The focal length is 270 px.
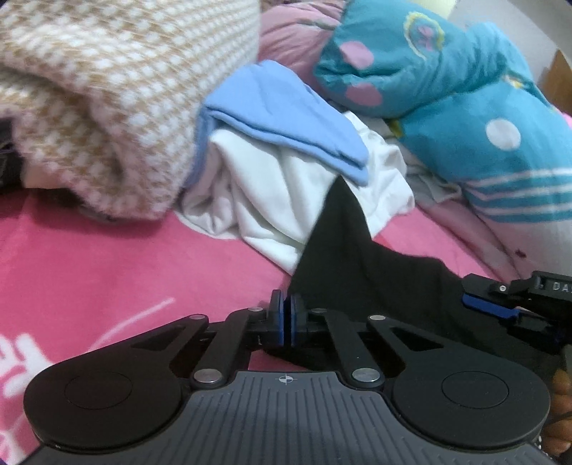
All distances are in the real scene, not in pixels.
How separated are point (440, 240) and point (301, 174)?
10.08 inches

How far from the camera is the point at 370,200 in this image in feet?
0.926

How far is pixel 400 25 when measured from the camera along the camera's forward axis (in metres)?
0.344

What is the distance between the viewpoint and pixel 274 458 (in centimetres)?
3.7

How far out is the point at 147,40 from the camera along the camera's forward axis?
10.5 centimetres

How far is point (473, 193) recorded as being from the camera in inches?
13.40

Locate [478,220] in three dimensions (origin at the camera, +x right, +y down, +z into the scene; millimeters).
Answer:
(313, -24, 358)

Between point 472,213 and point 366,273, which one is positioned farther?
point 472,213

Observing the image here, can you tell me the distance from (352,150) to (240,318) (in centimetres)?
18.6

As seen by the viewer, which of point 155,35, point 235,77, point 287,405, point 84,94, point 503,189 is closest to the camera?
point 287,405

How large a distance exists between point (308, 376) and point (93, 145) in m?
0.145

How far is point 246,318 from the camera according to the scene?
0.319 feet

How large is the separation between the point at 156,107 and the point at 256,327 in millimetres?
113

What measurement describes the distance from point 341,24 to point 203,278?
1.503ft

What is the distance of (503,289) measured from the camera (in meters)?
0.151

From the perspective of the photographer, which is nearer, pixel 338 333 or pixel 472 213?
pixel 338 333

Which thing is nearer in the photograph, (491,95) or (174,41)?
(174,41)

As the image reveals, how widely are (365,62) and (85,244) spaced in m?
0.450

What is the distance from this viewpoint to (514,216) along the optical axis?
0.934 feet

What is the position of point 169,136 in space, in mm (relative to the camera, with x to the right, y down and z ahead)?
(-62, -52, 125)

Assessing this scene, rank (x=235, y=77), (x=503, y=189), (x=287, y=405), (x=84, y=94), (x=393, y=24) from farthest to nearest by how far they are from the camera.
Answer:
(x=393, y=24)
(x=503, y=189)
(x=235, y=77)
(x=84, y=94)
(x=287, y=405)

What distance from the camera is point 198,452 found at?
36mm

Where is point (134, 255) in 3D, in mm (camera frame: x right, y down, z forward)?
(-90, 12, 140)
